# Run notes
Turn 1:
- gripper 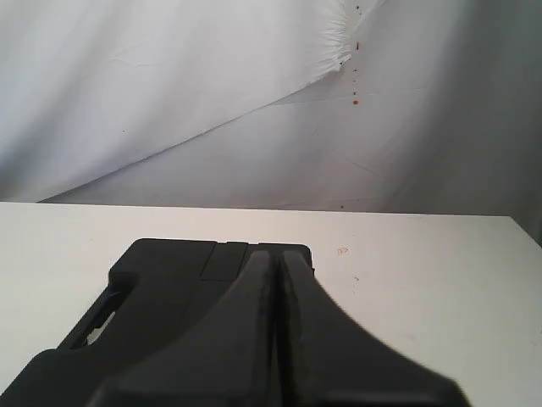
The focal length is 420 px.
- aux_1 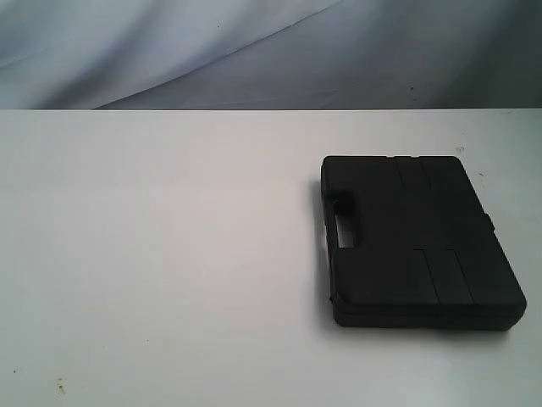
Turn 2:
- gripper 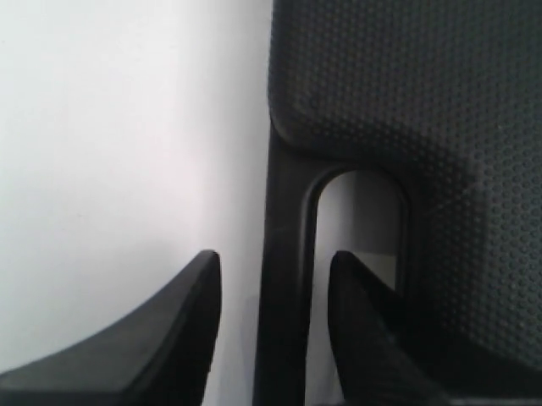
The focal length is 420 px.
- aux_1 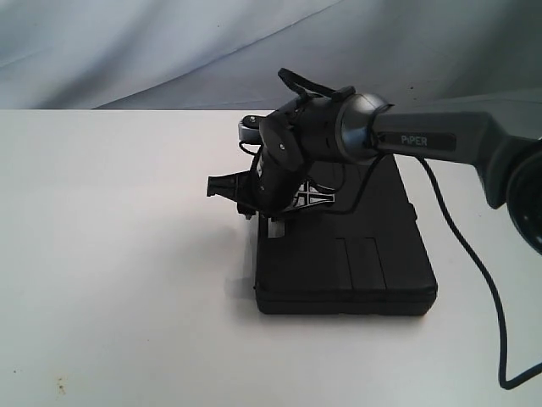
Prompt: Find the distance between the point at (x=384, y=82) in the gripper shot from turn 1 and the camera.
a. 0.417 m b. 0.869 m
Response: b

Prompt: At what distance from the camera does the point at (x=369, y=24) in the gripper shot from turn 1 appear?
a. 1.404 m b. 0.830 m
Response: b

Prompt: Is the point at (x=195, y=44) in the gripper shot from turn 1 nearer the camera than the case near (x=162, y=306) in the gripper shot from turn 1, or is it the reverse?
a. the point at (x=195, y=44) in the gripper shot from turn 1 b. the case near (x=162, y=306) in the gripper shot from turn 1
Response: b

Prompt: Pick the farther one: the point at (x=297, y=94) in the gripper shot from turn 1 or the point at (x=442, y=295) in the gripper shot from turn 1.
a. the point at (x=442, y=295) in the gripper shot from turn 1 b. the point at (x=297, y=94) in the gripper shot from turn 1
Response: b

